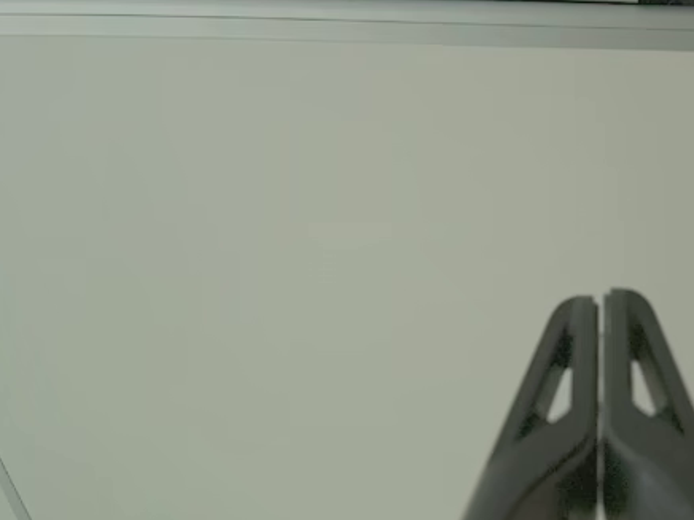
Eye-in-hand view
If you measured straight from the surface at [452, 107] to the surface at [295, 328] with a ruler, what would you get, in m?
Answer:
~0.238 m
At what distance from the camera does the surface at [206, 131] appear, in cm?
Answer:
~59.9 cm
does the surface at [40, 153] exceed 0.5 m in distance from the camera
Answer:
Yes
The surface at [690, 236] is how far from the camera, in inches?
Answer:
~20.8 in
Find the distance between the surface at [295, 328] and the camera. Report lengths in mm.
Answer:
~676 mm
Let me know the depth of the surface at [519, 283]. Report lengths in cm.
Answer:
~59.1 cm
